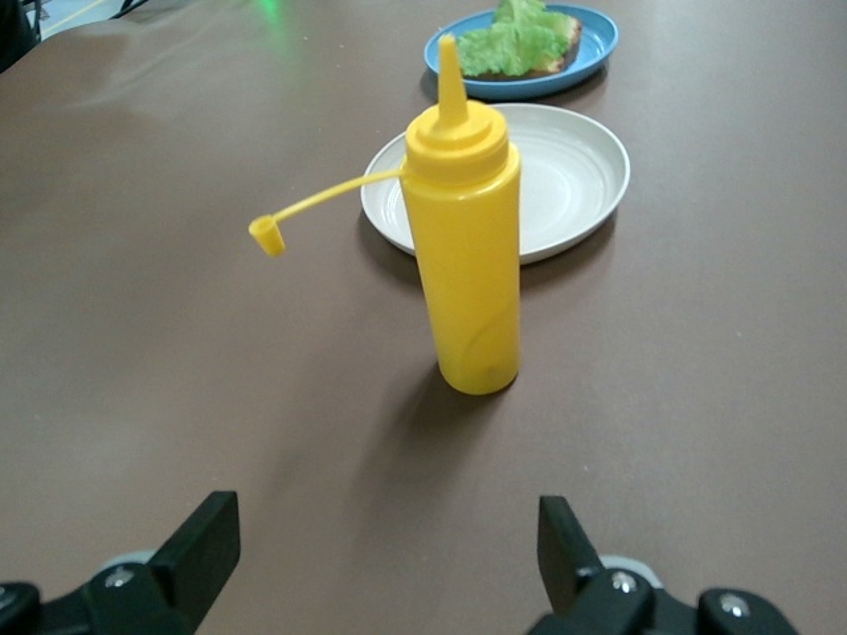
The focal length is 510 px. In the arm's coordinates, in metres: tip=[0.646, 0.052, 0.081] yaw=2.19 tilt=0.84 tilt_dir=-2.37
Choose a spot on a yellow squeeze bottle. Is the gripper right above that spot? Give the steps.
Yellow squeeze bottle: at (463, 252)
Going straight down, the gripper lands at: (434, 575)
Gap right in the picture ≈ 0.030 m
Gap up in the picture ≈ 0.096 m
Picture right, in the arm's axes = (cos(yaw), sin(yaw)) = (cos(2.19), sin(2.19)) = (-0.580, 0.814)
Picture up, in the arm's axes = (-sin(yaw), cos(yaw)) = (-0.814, -0.580)
Move = gap right * picture right + gap up * picture up = 0.030 * (-0.580, 0.814) + 0.096 * (-0.814, -0.580) = (-0.096, -0.031) m
Goal = tip + move = (0.646, 0.052) + (-0.096, -0.031) = (0.550, 0.021) m
Length of the move = sqrt((-0.096)^2 + (-0.031)^2) = 0.101 m
Lined up (within 0.02 m)? 0.101 >= 0.02, so no
